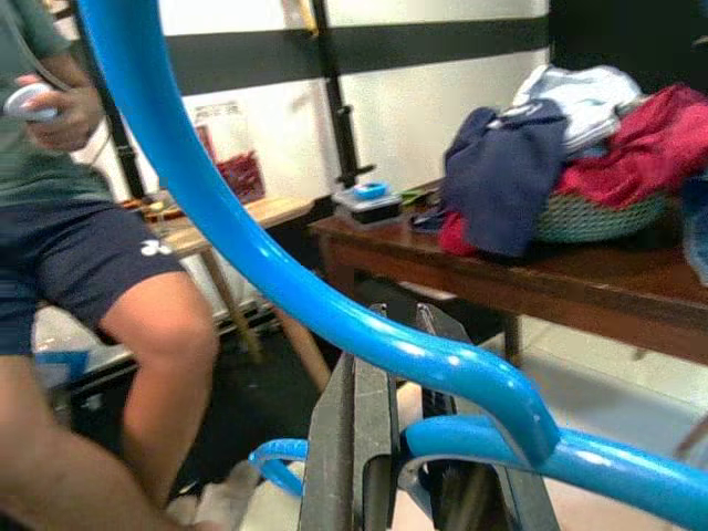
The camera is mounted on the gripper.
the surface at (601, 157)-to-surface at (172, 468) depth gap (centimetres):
20.6
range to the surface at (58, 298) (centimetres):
63.3
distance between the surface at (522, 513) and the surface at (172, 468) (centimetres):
73.5
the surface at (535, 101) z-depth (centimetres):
56.4
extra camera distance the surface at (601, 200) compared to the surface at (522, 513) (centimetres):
38.9
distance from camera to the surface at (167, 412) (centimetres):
62.6
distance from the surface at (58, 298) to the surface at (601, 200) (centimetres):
70.1
